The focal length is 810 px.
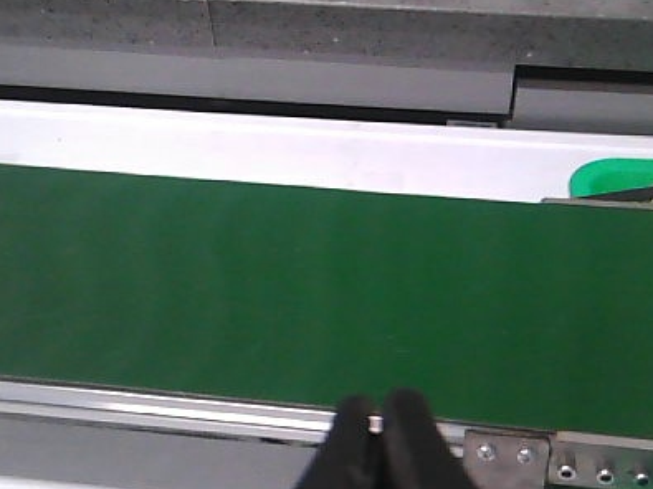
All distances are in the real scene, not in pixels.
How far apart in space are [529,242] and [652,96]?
24.7 cm

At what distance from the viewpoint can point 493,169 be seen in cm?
57.5

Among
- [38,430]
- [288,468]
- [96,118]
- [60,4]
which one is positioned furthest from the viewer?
[96,118]

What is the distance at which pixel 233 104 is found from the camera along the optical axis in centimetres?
64.3

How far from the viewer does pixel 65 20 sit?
1.987 feet

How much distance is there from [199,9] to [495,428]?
1.273 feet

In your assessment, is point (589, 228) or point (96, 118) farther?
point (96, 118)

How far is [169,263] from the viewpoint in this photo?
15.96 inches

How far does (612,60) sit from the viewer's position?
557 millimetres

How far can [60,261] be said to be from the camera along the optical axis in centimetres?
41.0

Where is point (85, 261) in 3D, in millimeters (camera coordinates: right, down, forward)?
(-118, 8, 409)

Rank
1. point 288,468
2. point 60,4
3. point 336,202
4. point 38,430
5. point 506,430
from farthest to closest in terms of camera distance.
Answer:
1. point 60,4
2. point 336,202
3. point 38,430
4. point 288,468
5. point 506,430

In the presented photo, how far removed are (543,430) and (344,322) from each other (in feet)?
0.328

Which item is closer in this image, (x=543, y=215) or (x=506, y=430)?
(x=506, y=430)

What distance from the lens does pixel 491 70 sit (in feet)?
1.906

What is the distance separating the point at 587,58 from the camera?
1.834 feet

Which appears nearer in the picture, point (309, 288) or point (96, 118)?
point (309, 288)

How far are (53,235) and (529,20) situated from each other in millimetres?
337

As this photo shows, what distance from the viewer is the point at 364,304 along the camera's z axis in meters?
0.377

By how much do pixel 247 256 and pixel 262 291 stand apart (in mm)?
27

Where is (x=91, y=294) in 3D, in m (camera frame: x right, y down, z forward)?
(-0.109, 0.023, 0.390)

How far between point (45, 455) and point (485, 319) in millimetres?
216

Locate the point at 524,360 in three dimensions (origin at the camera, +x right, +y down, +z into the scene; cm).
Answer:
(8.5, 5.0, 34.4)
